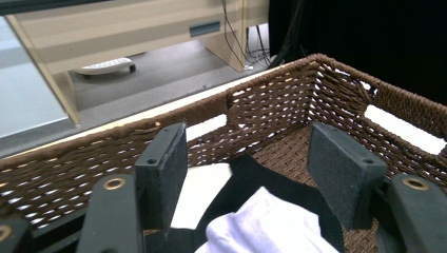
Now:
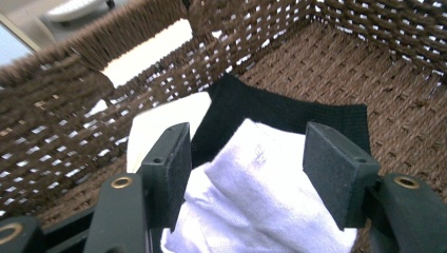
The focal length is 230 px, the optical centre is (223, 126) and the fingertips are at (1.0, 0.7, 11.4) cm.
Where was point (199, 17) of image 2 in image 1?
[234, 114]
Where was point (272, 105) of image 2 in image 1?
[275, 181]
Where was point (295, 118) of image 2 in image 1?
[290, 193]
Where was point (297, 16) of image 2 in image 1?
[295, 120]
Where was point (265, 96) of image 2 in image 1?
[270, 173]
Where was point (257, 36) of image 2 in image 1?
[267, 130]
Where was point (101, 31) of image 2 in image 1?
[178, 114]
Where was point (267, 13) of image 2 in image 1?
[276, 117]
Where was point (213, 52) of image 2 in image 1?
[237, 136]
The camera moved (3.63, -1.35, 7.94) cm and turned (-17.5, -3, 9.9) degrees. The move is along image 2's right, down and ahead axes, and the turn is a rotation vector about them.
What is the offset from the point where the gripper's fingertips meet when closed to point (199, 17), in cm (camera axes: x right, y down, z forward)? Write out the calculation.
In image 1: (234, 114)
Lens distortion: small
Without the rotation = (234, 114) rotated by (17.5, 3, -9.9) degrees = (239, 37)
Disparity in x = 239 - 199 = 40 px
Pixels from centre = 239 - 223 = 16 px
Depth = (focal length * move right - pixels from centre * move ahead) / disparity = (230 * 3.63 - 16 * 7.94) / 40 = (834.9 - 127.04) / 40 = 707.86 / 40 = 17.7 cm
Right of the camera = (x - centre x) * depth / focal length = (199 - 223) * 17.7 / 230 = -1.8 cm
Down from the camera = (y - centre y) * depth / focal length = (17 - 126) * 17.7 / 230 = -8.4 cm
From the fingertips = (right, down, depth) - fingertips = (-1.8, -8.4, 17.7) - (1.0, 0.7, 11.4) = (-2.8, -9.1, 6.3) cm
If I closed now, would that point be between the fingertips? no
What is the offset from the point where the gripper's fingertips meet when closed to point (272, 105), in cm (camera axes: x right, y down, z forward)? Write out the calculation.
In image 1: (275, 181)
Lens distortion: small
Without the rotation = (275, 181) rotated by (17.5, 3, -9.9) degrees = (289, 100)
Disparity in x = 289 - 272 = 17 px
Pixels from centre = 289 - 223 = 66 px
Depth = (focal length * move right - pixels from centre * move ahead) / disparity = (230 * 3.63 - 66 * 7.94) / 17 = (834.9 - 524.04) / 17 = 310.86 / 17 = 18.3 cm
Right of the camera = (x - centre x) * depth / focal length = (272 - 223) * 18.3 / 230 = 3.9 cm
Down from the camera = (y - centre y) * depth / focal length = (105 - 126) * 18.3 / 230 = -1.7 cm
From the fingertips = (right, down, depth) - fingertips = (3.9, -1.7, 18.3) - (1.0, 0.7, 11.4) = (2.9, -2.4, 6.9) cm
If I closed now, would that point be between the fingertips? no
